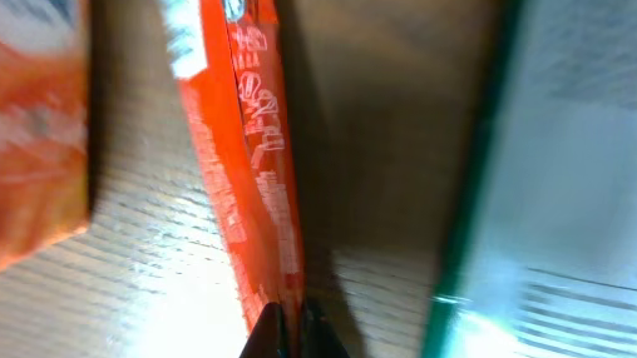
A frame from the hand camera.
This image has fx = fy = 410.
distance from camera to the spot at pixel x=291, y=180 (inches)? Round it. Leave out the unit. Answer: 4
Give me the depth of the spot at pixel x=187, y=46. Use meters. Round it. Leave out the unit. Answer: 0.10
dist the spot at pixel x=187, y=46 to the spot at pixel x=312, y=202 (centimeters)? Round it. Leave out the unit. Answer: 5
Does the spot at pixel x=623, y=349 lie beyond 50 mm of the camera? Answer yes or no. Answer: Yes.
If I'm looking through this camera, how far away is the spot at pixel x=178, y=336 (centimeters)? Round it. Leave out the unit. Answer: 12
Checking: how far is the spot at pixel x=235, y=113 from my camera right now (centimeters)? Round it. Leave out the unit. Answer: 10
